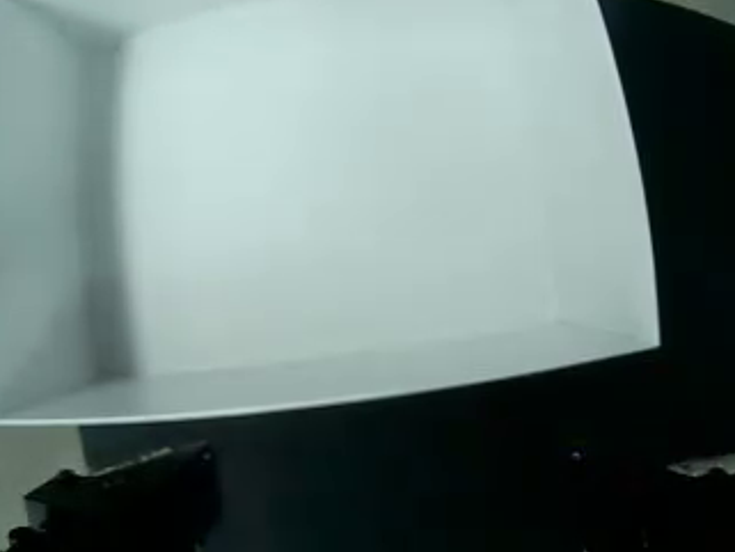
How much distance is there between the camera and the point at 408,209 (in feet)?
1.115

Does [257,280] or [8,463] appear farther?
[8,463]

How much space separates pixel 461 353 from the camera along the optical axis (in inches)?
11.34

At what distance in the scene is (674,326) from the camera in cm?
33.7

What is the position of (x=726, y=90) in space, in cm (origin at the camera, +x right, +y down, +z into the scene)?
(33.1, -17.6, 33.4)

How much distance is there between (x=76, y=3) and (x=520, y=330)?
420 millimetres

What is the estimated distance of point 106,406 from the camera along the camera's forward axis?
0.838 feet

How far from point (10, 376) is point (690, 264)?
20.17 inches

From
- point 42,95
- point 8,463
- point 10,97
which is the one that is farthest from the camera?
point 8,463

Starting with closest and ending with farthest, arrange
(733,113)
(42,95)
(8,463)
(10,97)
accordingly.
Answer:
(10,97) < (42,95) < (733,113) < (8,463)

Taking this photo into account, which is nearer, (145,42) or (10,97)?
(10,97)

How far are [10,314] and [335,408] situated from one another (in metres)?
0.242

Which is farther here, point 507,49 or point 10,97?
point 507,49

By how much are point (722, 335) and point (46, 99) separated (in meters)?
0.588

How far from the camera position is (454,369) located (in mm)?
248

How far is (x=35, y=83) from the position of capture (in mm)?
283

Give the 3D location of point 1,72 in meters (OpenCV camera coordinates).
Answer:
(-0.257, -0.142, 0.243)

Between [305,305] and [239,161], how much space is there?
11.8 cm

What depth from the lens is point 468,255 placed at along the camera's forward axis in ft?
1.112

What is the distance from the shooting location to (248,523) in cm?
34.7

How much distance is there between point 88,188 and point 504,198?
0.331 metres

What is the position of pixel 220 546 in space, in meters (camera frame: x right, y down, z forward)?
(-0.125, 0.225, 0.348)

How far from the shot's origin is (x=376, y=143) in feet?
1.116
